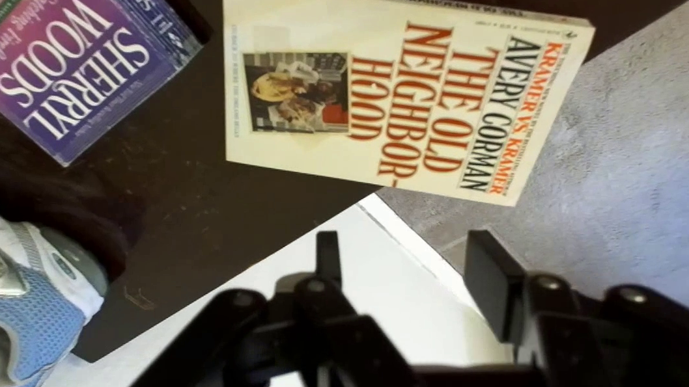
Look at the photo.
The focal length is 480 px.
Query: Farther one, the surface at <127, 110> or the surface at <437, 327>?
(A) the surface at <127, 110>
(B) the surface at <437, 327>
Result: (B)
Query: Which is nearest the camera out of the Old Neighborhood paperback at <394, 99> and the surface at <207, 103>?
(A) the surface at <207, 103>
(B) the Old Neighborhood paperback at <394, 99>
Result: (B)
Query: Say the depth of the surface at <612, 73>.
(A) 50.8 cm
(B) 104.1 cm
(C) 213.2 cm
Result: (B)
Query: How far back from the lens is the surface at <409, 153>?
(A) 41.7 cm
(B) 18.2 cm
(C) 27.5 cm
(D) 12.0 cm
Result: (C)
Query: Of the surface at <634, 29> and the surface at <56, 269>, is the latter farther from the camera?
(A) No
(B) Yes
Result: (B)
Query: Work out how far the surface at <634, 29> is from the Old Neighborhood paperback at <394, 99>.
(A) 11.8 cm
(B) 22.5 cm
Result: (A)
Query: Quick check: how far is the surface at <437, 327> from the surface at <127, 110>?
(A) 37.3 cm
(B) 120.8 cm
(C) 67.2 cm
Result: (B)
